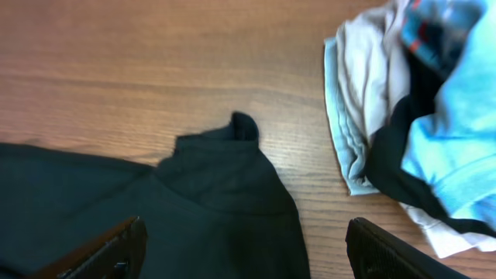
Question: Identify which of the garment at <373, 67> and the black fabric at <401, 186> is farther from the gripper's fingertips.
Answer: The garment.

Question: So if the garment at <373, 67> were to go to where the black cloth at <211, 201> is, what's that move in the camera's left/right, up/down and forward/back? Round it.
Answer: 17 cm to the left, 15 cm down, 6 cm forward.

